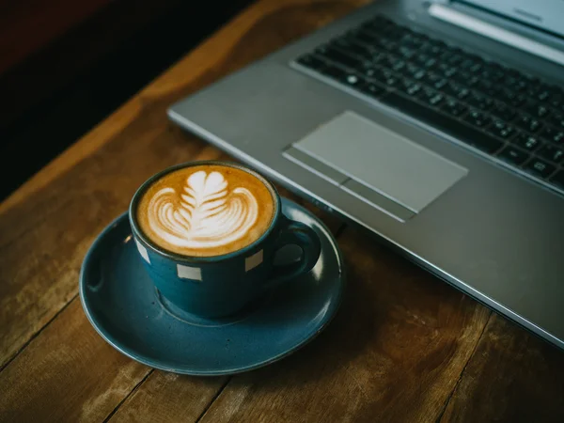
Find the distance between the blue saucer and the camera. 50 cm
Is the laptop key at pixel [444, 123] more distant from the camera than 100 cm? no
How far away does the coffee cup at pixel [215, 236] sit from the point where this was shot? 48 cm
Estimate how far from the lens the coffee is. 50 cm
